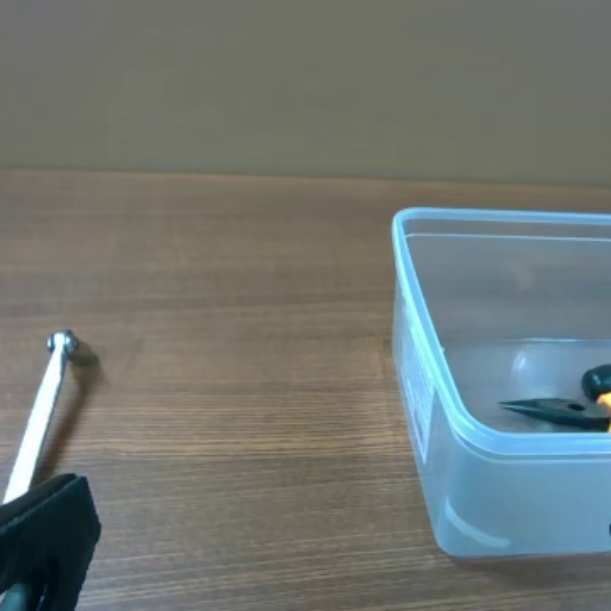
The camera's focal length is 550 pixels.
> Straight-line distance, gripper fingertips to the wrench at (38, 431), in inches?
My estimate: 10.1in.
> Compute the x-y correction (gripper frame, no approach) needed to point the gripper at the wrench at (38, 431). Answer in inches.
Go 6.6in to the left and 4.4in down.
